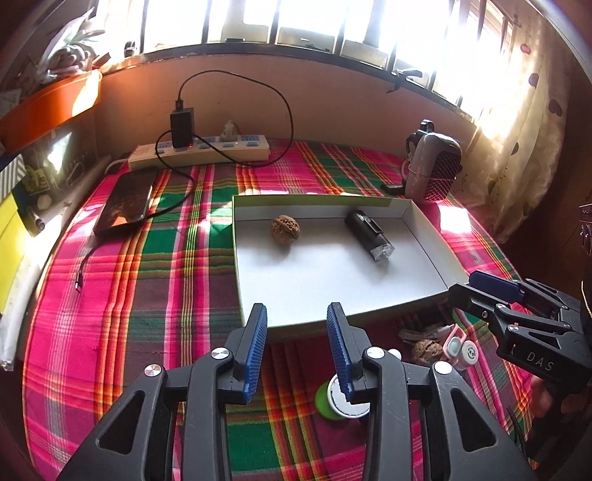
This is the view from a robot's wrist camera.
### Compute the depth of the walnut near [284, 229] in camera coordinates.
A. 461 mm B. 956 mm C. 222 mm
C. 222 mm

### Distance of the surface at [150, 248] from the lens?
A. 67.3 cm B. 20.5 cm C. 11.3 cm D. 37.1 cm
B. 20.5 cm

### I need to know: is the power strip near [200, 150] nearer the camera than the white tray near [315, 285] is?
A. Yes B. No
B. No

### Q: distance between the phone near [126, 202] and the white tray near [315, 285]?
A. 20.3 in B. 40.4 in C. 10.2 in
C. 10.2 in

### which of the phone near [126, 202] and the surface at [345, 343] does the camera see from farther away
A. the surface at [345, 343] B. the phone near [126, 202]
B. the phone near [126, 202]

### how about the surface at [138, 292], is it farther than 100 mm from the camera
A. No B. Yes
B. Yes

